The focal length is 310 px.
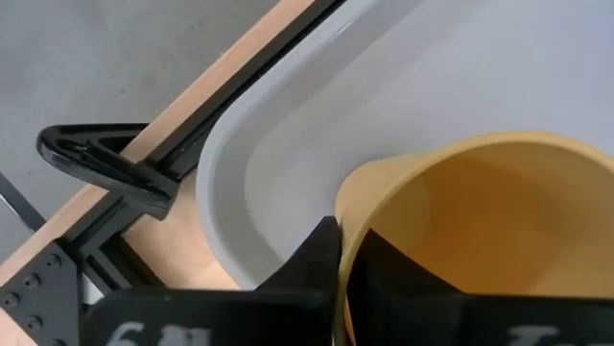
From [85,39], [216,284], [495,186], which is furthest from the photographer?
[85,39]

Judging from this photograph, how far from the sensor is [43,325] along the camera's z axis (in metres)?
0.19

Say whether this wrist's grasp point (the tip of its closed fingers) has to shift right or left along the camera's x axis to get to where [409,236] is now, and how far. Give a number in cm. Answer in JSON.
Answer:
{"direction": "right", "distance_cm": 4.3}

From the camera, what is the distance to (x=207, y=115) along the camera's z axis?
0.17m

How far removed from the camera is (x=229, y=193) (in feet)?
0.59

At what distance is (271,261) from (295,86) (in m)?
0.10

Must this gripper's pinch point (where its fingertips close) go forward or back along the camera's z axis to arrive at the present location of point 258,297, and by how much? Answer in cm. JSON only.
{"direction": "back", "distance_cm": 7.4}

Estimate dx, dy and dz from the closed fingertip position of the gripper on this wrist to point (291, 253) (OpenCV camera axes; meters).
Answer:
(-0.022, 0.028, 0.082)

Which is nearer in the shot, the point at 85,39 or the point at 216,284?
the point at 216,284

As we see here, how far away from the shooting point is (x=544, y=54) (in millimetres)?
162

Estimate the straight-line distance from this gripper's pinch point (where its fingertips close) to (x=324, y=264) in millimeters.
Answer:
40

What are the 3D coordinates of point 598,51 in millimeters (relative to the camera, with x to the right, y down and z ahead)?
(149, -65, 159)

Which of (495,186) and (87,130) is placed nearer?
(495,186)

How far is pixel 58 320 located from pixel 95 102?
35.76 inches

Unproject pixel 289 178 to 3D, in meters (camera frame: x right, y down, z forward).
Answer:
(-0.012, 0.001, 0.184)

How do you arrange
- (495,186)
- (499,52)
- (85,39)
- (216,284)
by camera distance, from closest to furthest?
(495,186)
(499,52)
(216,284)
(85,39)

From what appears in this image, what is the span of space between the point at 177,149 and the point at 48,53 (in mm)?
1043

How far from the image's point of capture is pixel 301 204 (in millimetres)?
186

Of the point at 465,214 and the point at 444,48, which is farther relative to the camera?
the point at 444,48

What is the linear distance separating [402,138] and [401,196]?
33 millimetres

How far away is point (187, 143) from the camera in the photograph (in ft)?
0.58

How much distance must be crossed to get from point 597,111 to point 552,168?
108mm

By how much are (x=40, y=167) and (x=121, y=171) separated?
1.07 meters

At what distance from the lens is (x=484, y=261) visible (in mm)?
129

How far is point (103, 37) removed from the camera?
870mm

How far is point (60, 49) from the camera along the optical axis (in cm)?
88.5

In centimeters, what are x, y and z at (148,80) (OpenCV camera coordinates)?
(-46.0, -27.3, 87.9)
